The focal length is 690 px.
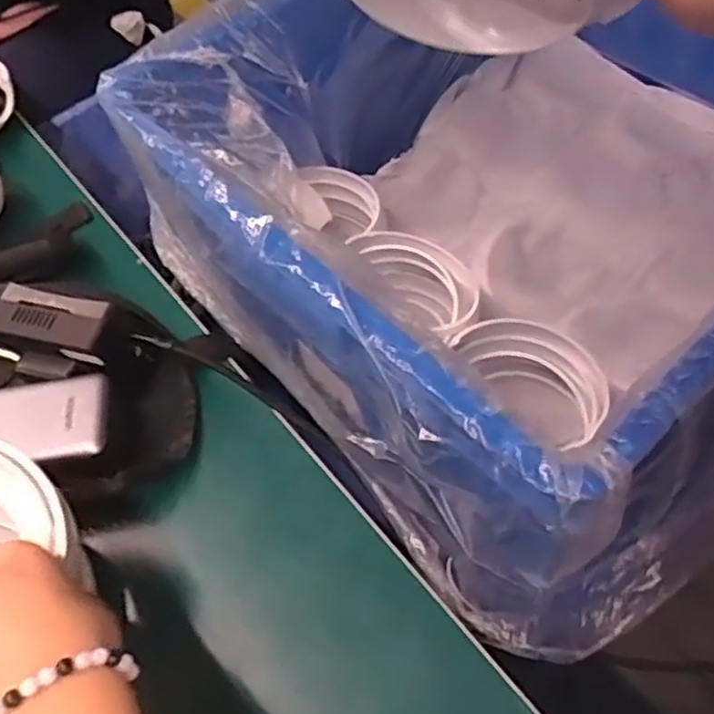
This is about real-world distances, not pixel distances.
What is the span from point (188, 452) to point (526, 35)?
0.308 meters

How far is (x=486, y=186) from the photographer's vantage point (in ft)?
2.047

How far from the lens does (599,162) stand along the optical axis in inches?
25.15

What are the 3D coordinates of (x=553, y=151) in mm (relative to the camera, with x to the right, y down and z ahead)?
(195, -203, 650)

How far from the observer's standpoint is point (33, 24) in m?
1.033

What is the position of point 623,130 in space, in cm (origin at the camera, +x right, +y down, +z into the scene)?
(27.3, -23.2, 66.5)

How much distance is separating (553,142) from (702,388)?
43.0 centimetres

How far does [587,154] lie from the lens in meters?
0.643

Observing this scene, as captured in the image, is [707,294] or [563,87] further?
[563,87]

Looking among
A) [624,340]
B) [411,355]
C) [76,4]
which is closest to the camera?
[411,355]

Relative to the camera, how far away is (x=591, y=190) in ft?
2.028

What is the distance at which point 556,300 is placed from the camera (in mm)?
571

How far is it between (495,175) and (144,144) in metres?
0.335

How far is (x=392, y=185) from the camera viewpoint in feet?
2.066

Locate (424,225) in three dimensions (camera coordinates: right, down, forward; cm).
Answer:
(6.5, -12.5, 63.4)

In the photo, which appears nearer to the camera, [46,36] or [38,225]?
[38,225]

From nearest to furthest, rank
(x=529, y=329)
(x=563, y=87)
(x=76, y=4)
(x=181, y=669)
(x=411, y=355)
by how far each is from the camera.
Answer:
(x=411, y=355)
(x=181, y=669)
(x=529, y=329)
(x=563, y=87)
(x=76, y=4)

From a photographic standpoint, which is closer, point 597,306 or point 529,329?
point 529,329

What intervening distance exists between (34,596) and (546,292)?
1.406 feet

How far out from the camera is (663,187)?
0.618 metres

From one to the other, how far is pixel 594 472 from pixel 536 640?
15.8 cm

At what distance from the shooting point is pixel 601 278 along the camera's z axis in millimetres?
575

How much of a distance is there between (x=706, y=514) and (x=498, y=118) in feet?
1.401
